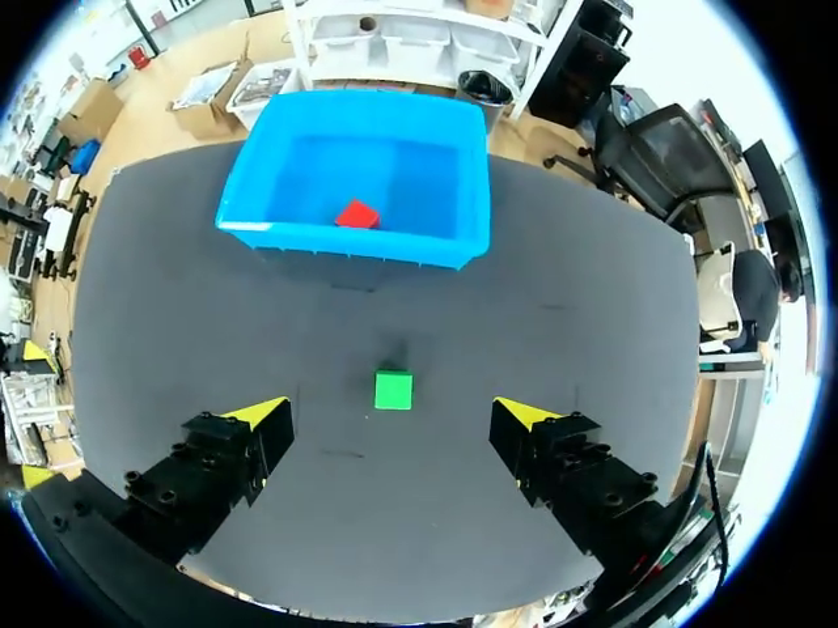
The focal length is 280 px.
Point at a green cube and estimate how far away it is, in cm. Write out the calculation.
Location: (394, 386)
Endpoints: (375, 389), (411, 389)
Span in pixels = 411 - 375 = 36 px
Physical span ≈ 3.0 cm
Depth = focal length × physical span / span in pixels = 280 × 3.0 / 36 = 23.3 cm
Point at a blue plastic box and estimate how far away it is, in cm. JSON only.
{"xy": [406, 153], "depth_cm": 27.6}
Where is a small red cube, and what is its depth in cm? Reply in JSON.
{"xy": [359, 216], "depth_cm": 23.3}
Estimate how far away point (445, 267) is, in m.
0.262
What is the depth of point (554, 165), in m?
1.117
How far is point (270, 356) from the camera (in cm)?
24.0
